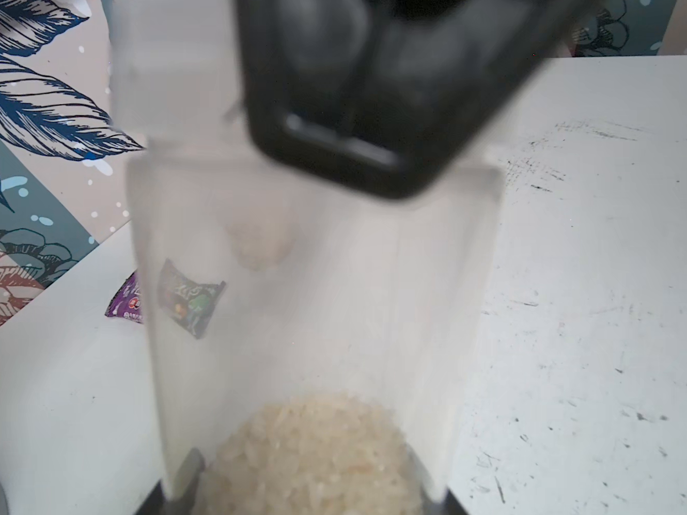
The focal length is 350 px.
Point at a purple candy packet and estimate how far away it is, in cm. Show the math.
Pixel: (125, 306)
Endpoints: (124, 317), (132, 273)
Span in the image = sqrt((132 - 124)^2 + (317 - 273)^2) = 45 px
Actual span ≈ 4.8 cm
Depth = focal length * actual span / span in the image = 350 * 4.8 / 45 = 37.3 cm
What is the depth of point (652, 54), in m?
0.445
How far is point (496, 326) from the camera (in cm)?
24.9
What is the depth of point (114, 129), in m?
0.499
